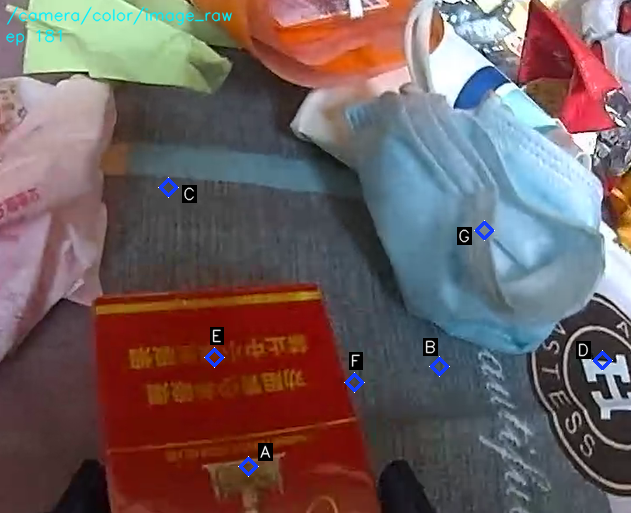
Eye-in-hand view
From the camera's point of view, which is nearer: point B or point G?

point G

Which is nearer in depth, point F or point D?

point F

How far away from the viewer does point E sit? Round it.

~11 cm

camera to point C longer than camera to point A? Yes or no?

yes

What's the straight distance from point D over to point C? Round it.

~16 cm

